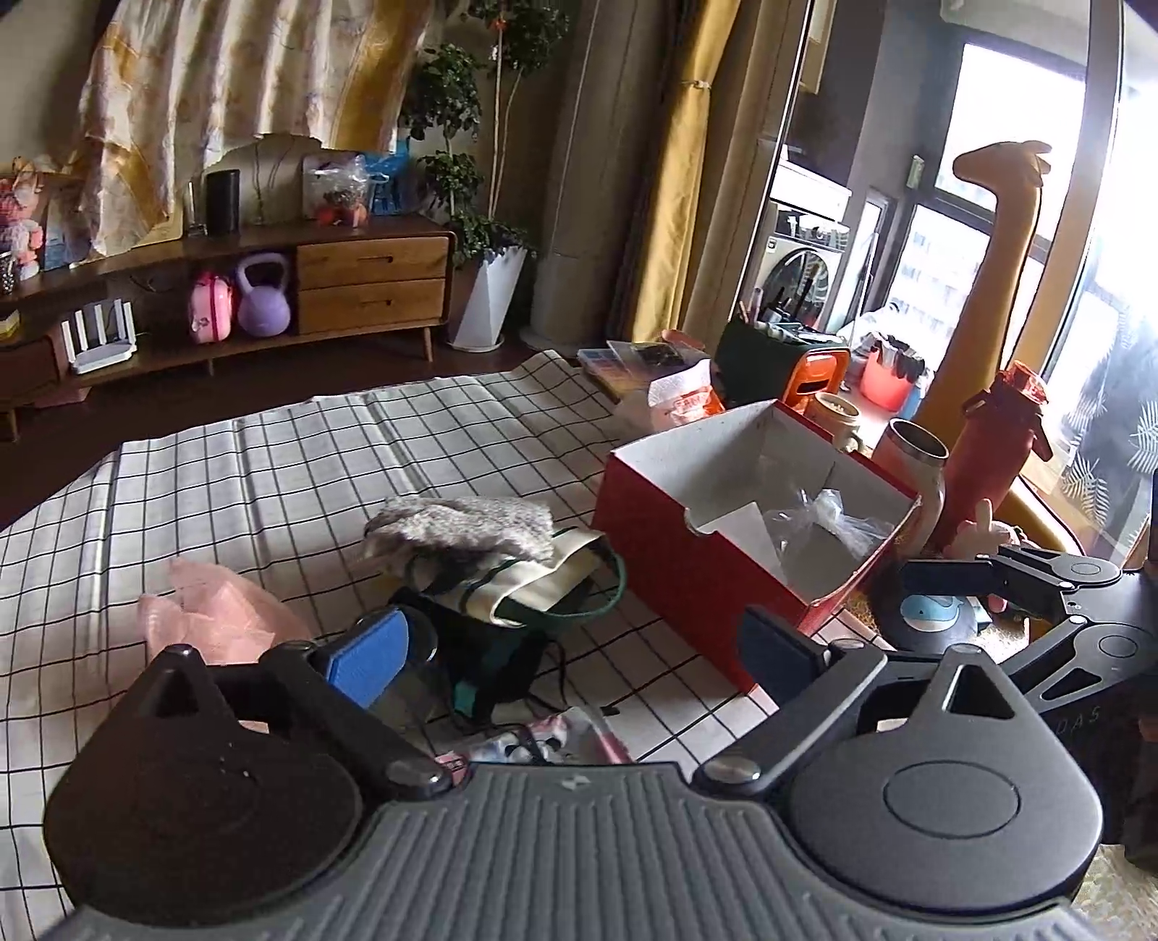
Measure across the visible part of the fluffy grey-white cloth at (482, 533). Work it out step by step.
Physical span ≈ 12.0 cm
Edges: (365, 537), (552, 532)
Apparent span = √((552 − 365)² + (537 − 532)²) = 187 px
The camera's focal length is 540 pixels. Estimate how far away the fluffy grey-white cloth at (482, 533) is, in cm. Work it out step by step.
Distance from the camera = focal length × physical span / apparent span = 540 × 12.0 / 187 = 34.7 cm
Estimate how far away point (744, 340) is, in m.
0.71
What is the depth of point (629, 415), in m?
0.61
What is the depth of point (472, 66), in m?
1.30
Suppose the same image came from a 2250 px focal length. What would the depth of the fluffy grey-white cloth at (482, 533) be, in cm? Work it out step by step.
Distance from the camera = focal length × physical span / apparent span = 2250 × 12.0 / 187 = 144.4 cm
